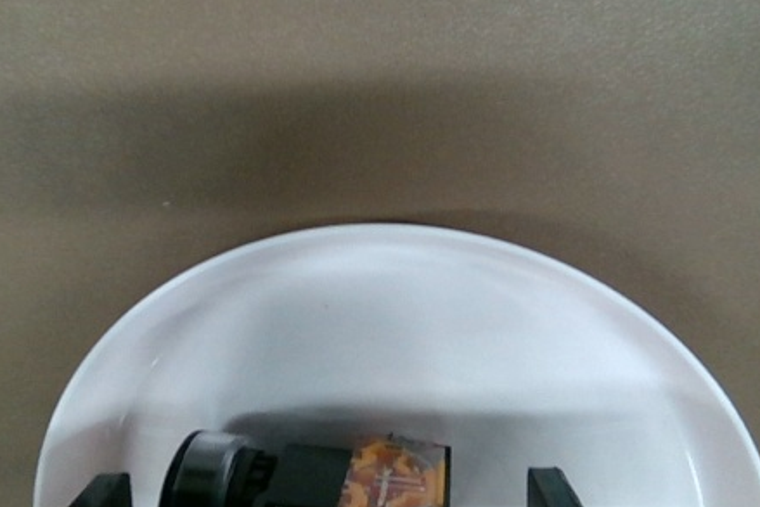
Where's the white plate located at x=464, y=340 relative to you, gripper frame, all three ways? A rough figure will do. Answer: The white plate is 3 cm to the right, 4 cm up and 0 cm back.
